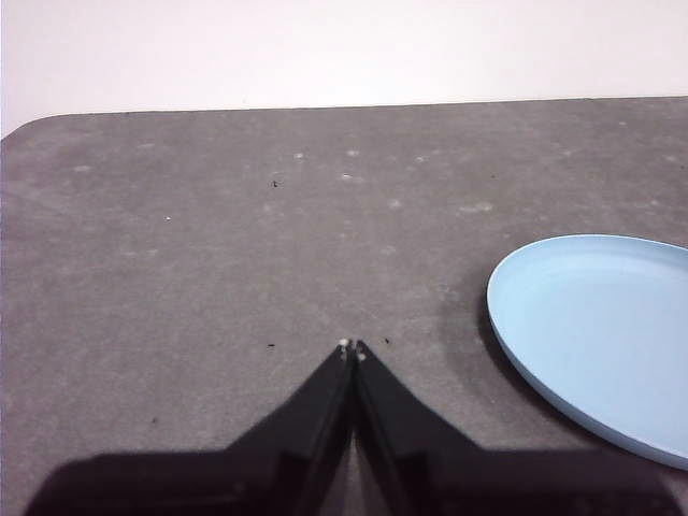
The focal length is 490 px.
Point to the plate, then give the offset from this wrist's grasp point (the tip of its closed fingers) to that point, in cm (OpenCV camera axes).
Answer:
(602, 333), offset (15.6, 2.0, 17.4)

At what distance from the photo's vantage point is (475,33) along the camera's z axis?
0.696 m

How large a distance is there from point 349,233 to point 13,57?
55.1 centimetres

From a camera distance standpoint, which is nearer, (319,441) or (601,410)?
(319,441)

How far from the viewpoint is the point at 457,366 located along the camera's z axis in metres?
0.288

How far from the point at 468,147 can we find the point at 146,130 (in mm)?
406

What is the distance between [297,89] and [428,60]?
194mm

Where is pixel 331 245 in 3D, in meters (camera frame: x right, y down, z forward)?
(-0.017, -0.011, 0.398)

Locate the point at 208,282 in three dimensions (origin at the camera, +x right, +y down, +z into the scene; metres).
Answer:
(-0.104, 0.017, 0.354)

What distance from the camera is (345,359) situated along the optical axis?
11.7 centimetres

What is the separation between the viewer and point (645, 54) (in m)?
0.745

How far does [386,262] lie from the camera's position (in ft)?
1.240

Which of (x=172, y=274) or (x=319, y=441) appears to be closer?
(x=319, y=441)

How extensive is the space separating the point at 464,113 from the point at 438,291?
17.22 inches

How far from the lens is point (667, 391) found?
0.268 m

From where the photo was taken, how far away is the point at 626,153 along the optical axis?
1.904 feet

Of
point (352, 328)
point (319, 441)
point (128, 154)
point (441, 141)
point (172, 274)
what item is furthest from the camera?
point (441, 141)

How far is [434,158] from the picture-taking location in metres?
0.560
